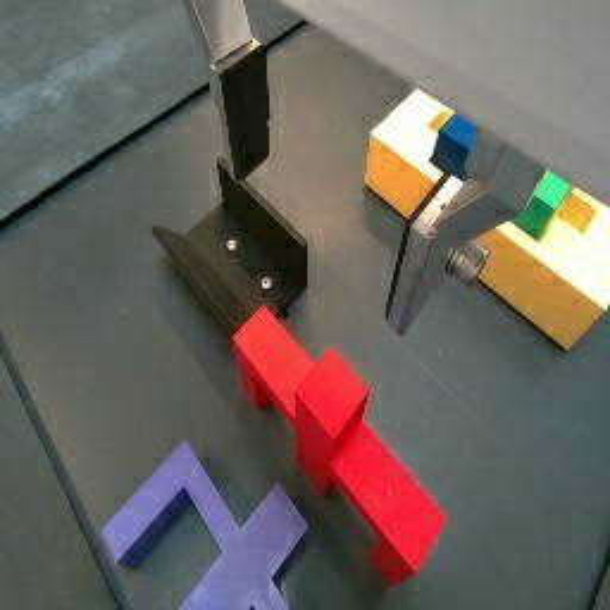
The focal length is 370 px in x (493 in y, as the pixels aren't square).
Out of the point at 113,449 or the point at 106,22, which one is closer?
the point at 113,449

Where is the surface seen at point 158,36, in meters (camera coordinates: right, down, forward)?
(-0.174, -0.250, 0.459)

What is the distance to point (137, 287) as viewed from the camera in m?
0.361

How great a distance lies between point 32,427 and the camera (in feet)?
0.957

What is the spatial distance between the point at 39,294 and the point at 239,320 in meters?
0.208

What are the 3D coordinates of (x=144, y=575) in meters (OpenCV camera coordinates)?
(-0.108, 0.142, 0.257)

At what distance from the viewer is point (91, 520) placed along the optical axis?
272 mm

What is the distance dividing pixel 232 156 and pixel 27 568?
0.230 m

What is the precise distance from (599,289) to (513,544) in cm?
16.4

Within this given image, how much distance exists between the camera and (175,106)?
0.475 meters

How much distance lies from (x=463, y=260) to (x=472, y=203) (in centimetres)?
2.0

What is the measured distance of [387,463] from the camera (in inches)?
8.77

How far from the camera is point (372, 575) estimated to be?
257 millimetres

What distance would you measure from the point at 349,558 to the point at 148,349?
0.696ft

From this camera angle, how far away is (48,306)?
35.2cm

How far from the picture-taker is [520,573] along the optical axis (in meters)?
0.257

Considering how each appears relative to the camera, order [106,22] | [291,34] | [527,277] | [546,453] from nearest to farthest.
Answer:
[546,453] < [527,277] < [106,22] < [291,34]

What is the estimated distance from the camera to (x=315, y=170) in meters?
0.430

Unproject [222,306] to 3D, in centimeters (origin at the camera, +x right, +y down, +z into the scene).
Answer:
(-6.3, 0.1, 31.1)

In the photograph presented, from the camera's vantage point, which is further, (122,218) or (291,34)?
(291,34)

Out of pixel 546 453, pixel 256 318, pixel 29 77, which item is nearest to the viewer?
pixel 256 318

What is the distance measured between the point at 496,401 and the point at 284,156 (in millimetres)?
297

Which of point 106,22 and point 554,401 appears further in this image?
point 106,22
